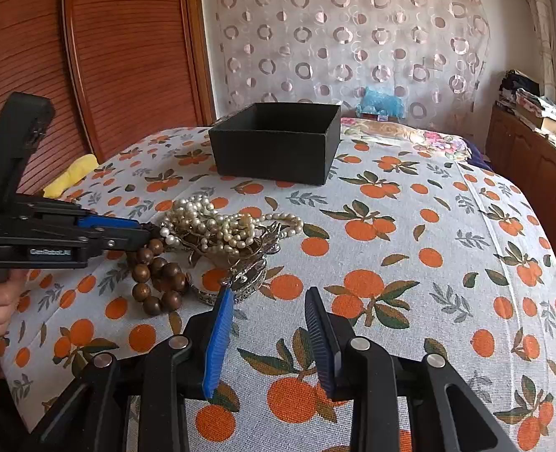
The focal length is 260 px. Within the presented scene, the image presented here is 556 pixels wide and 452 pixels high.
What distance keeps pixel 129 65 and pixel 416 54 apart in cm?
188.7

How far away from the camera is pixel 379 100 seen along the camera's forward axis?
1724mm

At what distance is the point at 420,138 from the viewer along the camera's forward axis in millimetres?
1124

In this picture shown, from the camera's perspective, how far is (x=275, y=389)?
11.3 centimetres

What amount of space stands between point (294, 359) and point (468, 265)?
0.154 metres

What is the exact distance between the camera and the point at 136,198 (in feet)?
0.891

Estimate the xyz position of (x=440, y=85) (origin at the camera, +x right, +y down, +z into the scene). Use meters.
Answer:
(1.253, -1.078, 1.452)

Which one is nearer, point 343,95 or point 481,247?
point 481,247

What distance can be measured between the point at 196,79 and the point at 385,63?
1.407 meters

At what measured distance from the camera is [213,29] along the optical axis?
5.750 ft

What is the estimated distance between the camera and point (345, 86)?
179.6 centimetres

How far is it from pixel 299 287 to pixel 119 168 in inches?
14.22

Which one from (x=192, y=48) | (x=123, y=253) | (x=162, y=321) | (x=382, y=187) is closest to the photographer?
(x=162, y=321)

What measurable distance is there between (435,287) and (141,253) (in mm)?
210

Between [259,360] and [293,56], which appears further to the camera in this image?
[293,56]

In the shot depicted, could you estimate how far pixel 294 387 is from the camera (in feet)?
0.373

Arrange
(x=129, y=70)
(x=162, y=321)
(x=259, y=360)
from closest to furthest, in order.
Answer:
1. (x=259, y=360)
2. (x=162, y=321)
3. (x=129, y=70)

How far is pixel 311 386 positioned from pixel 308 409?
14mm

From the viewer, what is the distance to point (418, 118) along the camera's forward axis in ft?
5.550

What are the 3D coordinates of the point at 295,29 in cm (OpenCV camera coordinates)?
(15.8, -156.6, 159.8)

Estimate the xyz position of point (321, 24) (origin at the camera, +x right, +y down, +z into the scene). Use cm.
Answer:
(35.1, -156.5, 151.5)

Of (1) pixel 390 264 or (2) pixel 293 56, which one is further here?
(2) pixel 293 56

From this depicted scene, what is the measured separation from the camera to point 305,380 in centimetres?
11.6
